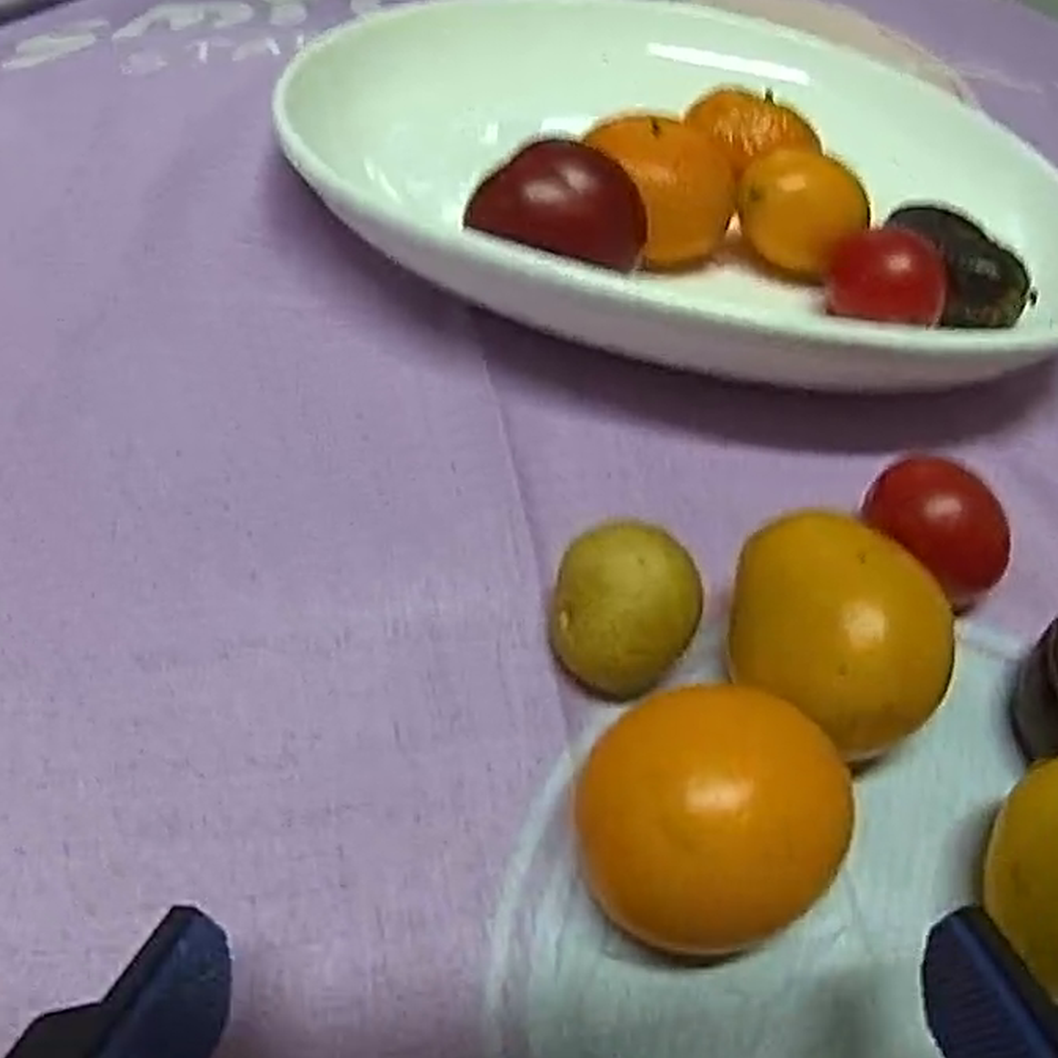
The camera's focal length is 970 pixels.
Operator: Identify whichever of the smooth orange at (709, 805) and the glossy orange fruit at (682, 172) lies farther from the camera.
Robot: The glossy orange fruit.
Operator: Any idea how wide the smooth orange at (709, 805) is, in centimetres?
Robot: 3.7 centimetres.
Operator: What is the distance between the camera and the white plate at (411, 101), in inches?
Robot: 10.9 inches.
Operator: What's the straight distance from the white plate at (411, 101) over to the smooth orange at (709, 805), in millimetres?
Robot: 262 millimetres.
